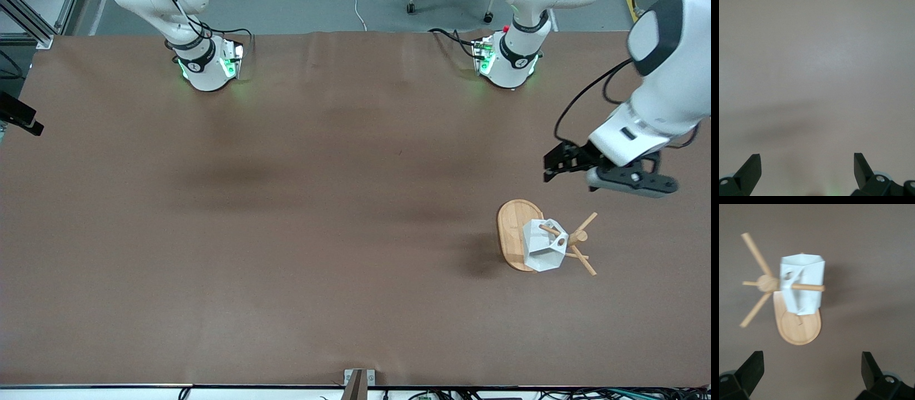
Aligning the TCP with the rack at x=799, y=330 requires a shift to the left.
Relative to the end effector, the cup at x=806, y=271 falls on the left.
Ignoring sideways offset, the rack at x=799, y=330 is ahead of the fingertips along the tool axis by 14.2 inches.
